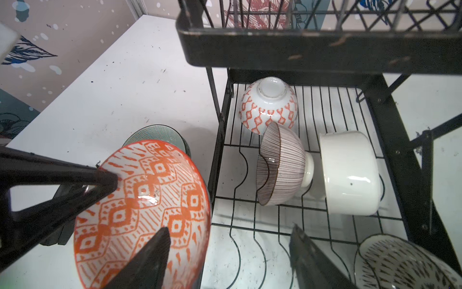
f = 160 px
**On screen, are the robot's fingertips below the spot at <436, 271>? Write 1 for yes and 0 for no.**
0.

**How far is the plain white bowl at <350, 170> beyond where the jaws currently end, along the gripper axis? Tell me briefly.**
Something like 8.8 centimetres.

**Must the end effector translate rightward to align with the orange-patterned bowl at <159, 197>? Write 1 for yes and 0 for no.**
0

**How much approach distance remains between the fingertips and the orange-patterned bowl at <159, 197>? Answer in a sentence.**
The orange-patterned bowl at <159, 197> is 6.9 centimetres ahead.

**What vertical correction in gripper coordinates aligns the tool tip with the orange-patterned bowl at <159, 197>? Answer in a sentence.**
Move the gripper 3.9 centimetres down.

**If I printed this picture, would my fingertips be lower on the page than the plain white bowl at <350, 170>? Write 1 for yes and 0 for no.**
1.

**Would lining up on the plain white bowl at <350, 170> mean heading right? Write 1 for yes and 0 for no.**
1

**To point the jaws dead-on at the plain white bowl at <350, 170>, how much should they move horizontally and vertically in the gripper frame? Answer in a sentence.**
The gripper should go 13.9 centimetres right and 2.2 centimetres down.

